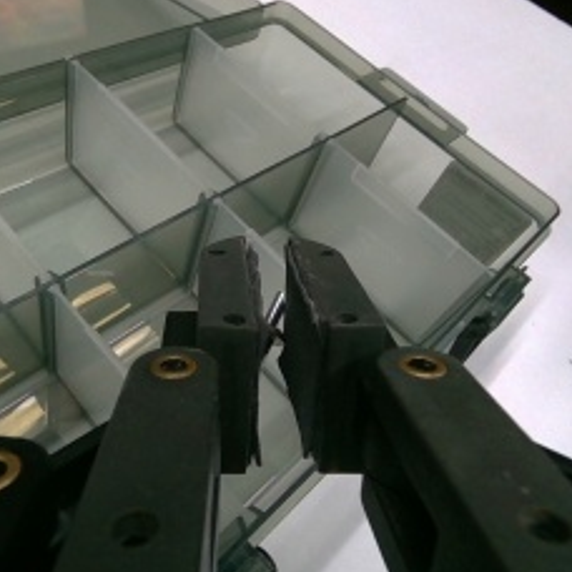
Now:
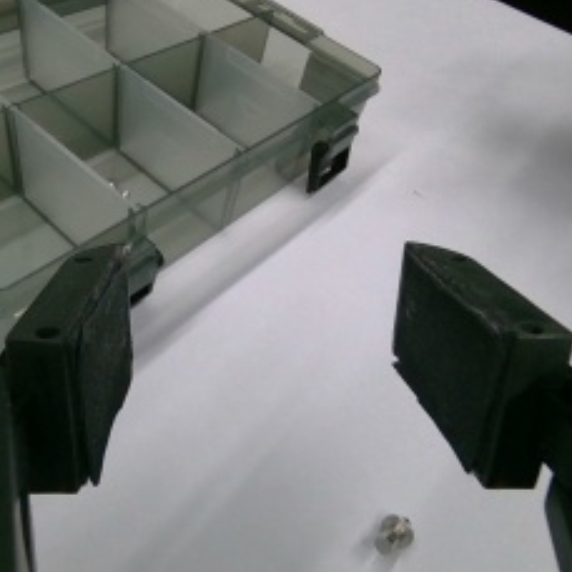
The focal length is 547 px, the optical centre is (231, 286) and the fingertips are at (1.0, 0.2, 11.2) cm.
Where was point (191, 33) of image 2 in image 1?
[302, 132]
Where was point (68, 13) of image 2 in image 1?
[131, 79]
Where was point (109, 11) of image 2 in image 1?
[184, 74]
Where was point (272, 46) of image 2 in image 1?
[393, 141]
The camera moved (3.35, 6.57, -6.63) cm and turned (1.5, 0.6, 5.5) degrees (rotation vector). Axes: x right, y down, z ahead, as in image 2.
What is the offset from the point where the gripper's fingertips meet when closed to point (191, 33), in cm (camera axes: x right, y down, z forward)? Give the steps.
In image 1: (302, 132)
Lens distortion: small
With the camera's turn undone = (302, 132) rotated by (-1.5, -0.6, -5.5) degrees = (281, 142)
Parallax in y = 142 - 33 = 109 px
Pixels from centre = 142 - 286 = -144 px
Depth = (focal length × move down - pixels from centre × move ahead) / parallax = (547 × 6.57 - (-144) × (-6.63)) / 109 = (3593.79 - 954.72) / 109 = 2639.07 / 109 = 24.2 cm
Right of the camera = (x - centre x) × depth / focal length = (191 - 231) × 24.2 / 547 = -1.8 cm
Down from the camera = (y - centre y) × depth / focal length = (33 - 286) × 24.2 / 547 = -11.2 cm
From the fingertips = (right, down, depth) - fingertips = (-1.8, -11.2, 24.2) - (1.0, 0.2, 11.2) = (-2.8, -11.4, 13.0) cm
Is that point where the fingertips would close? no
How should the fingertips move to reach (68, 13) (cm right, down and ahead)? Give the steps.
In image 1: (131, 79)
Lens distortion: small
With the camera's turn undone = (131, 79) rotated by (-1.5, -0.6, -5.5) degrees = (107, 105)
Parallax in y = 105 - 13 = 92 px
Pixels from centre = 105 - 286 = -181 px
Depth = (focal length × move down - pixels from centre × move ahead) / parallax = (547 × 6.57 - (-181) × (-6.63)) / 92 = (3593.79 - 1200.03) / 92 = 2393.76 / 92 = 26.0 cm
Right of the camera = (x - centre x) × depth / focal length = (68 - 231) × 26.0 / 547 = -7.7 cm
Down from the camera = (y - centre y) × depth / focal length = (13 - 286) × 26.0 / 547 = -13.0 cm
From the fingertips = (right, down, depth) - fingertips = (-7.7, -13.0, 26.0) - (1.0, 0.2, 11.2) = (-8.7, -13.2, 14.8) cm
Is that point where the fingertips would close? no
